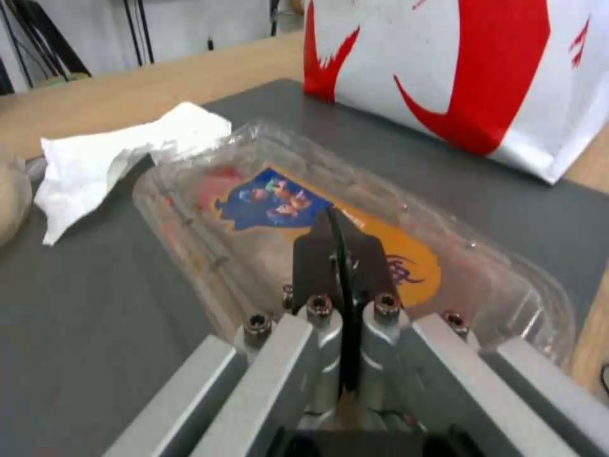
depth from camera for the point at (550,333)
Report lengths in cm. Approximately 15.2 centimetres.
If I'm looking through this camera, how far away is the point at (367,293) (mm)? Somewhere near 103 millimetres.
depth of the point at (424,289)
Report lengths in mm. Approximately 177 millimetres.
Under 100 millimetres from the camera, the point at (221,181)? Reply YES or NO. NO
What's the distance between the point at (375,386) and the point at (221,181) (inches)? roughly 7.7 inches
